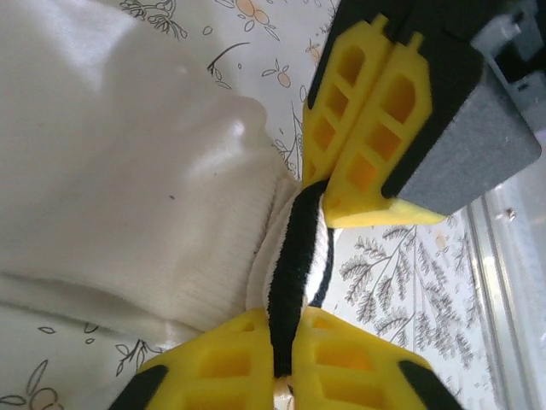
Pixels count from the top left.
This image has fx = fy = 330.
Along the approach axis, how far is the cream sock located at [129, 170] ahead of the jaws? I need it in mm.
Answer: 28 mm.
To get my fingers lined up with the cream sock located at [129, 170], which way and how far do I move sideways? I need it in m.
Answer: 0.047 m to the left.
